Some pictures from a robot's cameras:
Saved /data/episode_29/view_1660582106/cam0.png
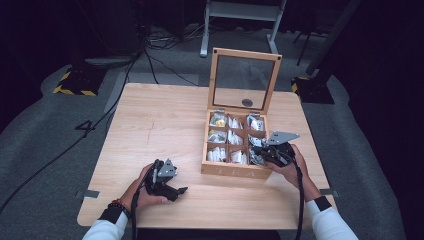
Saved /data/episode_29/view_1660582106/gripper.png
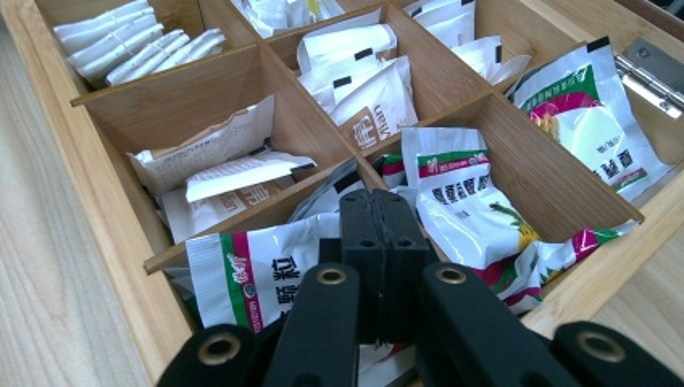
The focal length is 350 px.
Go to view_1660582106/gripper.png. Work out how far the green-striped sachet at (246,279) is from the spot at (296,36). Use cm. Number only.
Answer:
10.6
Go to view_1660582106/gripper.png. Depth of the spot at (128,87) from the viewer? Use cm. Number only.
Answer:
12.6
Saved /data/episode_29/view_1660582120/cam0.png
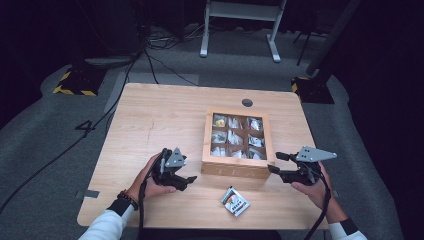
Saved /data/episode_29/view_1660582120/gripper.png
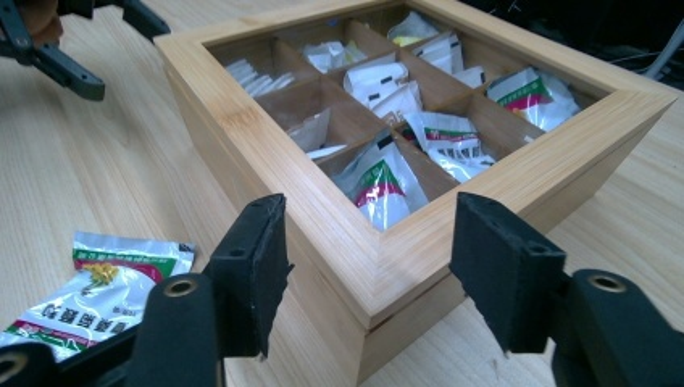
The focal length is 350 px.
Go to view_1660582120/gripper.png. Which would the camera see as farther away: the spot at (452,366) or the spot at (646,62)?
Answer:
spot at (646,62)
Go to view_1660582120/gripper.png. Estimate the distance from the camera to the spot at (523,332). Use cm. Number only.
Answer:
7.2
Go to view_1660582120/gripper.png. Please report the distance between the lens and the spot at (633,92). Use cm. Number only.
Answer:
20.8
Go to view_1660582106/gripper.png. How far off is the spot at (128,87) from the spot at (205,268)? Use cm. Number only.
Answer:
7.8
